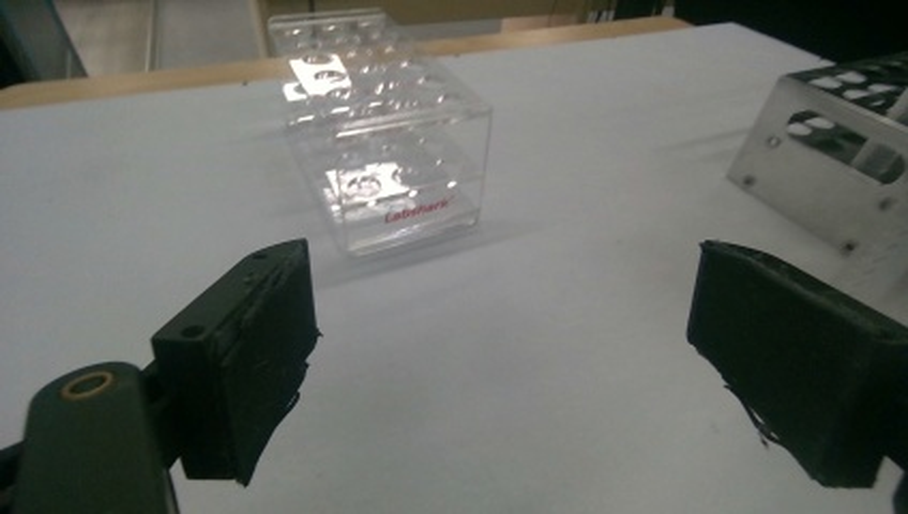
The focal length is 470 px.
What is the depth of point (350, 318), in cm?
21.8
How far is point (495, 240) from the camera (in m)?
0.263
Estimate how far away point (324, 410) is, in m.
0.184
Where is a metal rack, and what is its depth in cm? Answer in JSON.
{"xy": [836, 161], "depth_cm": 26.5}
